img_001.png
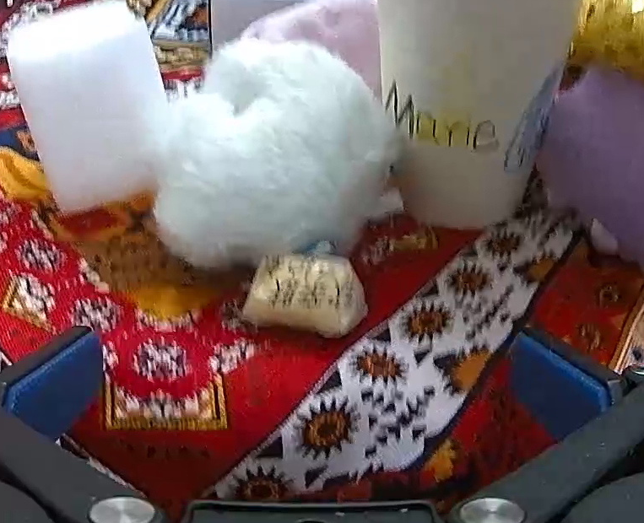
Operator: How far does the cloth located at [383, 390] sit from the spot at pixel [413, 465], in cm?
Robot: ~2.1 centimetres
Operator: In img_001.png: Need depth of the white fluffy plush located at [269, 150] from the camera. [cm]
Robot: ~18.0 centimetres
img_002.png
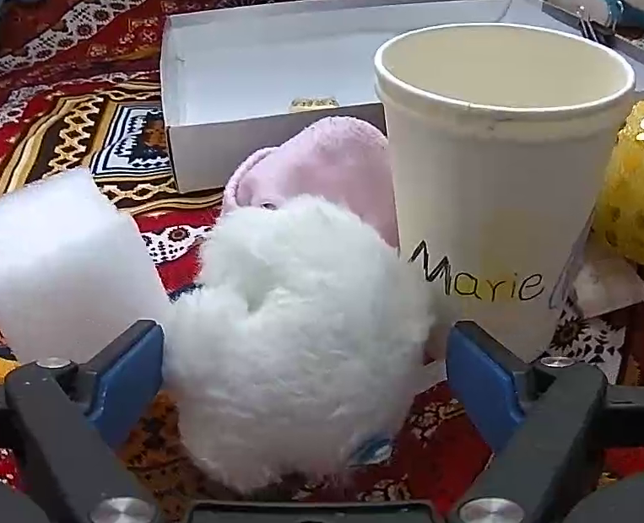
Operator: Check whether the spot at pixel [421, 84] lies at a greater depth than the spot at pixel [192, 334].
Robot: yes
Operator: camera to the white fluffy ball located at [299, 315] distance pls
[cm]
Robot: ~16.4 centimetres
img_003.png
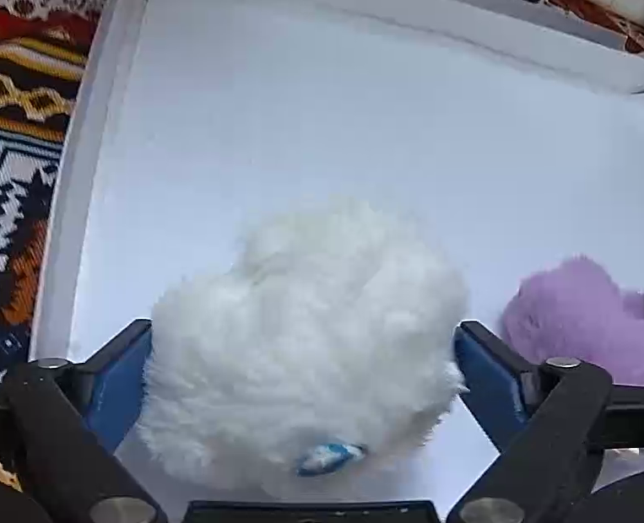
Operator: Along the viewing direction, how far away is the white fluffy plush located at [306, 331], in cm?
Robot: ~12.7 centimetres
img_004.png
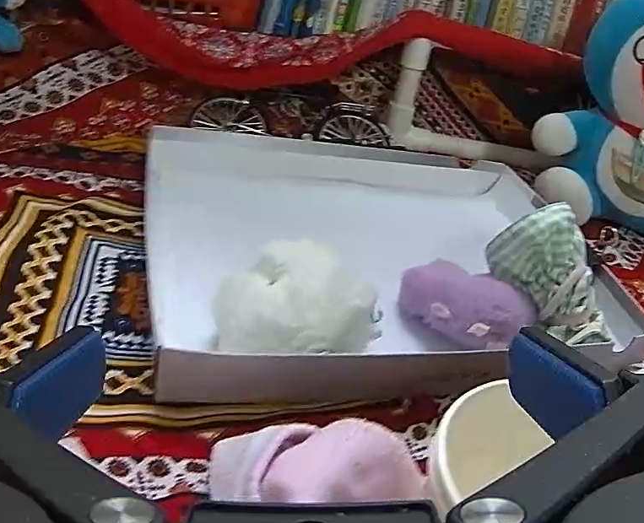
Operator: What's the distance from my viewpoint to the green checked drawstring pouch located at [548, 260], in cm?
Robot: ~35.2 centimetres
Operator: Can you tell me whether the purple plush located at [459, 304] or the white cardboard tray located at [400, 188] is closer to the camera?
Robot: the purple plush
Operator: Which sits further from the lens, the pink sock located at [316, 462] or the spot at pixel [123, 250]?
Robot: the spot at pixel [123, 250]
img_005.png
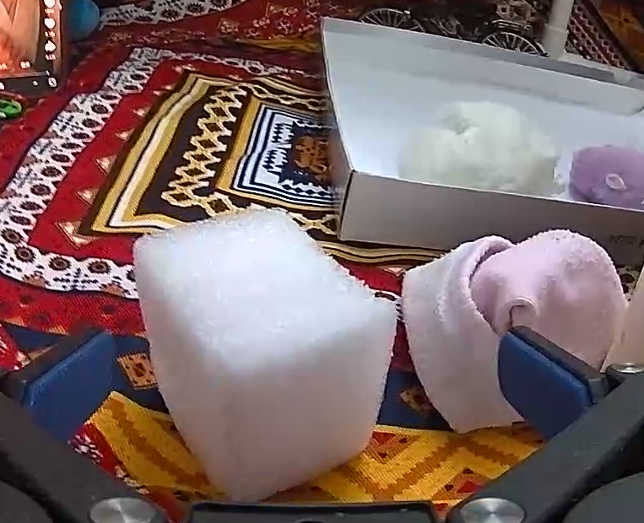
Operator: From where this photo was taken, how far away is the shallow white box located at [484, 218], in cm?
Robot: ~26.7 centimetres
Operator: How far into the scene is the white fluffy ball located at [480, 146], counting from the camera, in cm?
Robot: ~28.0 centimetres
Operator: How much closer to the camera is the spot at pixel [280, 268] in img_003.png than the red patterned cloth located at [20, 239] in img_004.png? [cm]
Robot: 19.4 centimetres
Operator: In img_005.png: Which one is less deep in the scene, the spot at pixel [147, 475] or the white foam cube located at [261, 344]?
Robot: the white foam cube located at [261, 344]
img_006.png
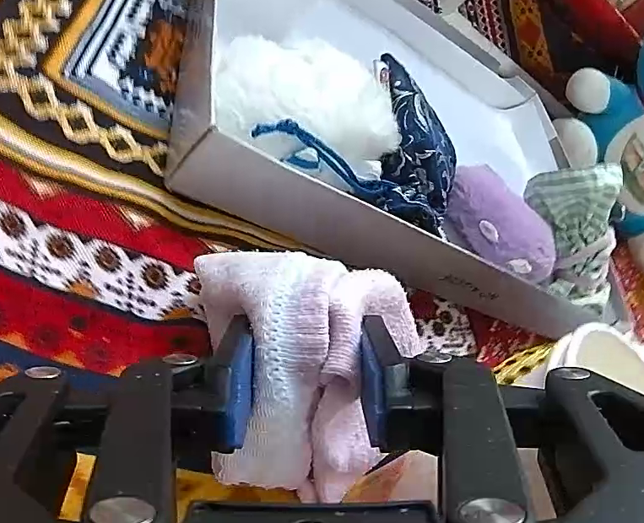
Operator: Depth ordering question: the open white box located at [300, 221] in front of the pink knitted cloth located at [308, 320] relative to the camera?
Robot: no
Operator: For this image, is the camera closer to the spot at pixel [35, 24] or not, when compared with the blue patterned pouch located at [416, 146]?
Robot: yes
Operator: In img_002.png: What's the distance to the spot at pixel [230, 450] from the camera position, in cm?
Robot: ~15.1 centimetres
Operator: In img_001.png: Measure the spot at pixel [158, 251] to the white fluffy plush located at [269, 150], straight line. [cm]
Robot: ~5.1 centimetres
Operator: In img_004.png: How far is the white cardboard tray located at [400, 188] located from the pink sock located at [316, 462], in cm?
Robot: ~33.0 centimetres
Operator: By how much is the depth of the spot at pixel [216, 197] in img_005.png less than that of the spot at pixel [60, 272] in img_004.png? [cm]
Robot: 4.3 centimetres
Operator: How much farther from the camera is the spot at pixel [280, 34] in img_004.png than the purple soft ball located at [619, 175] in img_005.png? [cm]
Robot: 22.6 centimetres
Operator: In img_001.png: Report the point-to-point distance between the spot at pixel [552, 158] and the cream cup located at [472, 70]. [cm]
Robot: ~4.7 centimetres
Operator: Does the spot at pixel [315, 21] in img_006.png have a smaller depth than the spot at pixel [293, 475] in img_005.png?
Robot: no
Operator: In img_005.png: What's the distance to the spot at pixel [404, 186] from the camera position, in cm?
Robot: ~25.7 centimetres
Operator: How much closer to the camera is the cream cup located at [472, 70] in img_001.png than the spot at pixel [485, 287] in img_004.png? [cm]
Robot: 16.9 centimetres
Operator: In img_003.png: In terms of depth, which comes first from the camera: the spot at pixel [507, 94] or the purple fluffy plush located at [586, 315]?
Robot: the purple fluffy plush located at [586, 315]
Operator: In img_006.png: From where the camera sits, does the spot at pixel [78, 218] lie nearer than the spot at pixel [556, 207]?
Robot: yes
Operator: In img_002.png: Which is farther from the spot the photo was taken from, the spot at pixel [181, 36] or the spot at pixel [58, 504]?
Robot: the spot at pixel [181, 36]
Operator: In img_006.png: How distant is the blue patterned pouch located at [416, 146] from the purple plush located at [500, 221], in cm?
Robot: ~6.8 centimetres
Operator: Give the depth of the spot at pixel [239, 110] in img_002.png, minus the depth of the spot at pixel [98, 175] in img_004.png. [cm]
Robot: -5.8 centimetres
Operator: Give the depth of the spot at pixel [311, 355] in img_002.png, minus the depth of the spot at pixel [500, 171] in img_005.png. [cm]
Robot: -11.3 centimetres
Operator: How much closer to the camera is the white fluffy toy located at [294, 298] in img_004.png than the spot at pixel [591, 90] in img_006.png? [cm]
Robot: 18.8 centimetres
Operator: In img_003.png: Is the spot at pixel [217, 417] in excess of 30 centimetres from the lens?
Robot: no
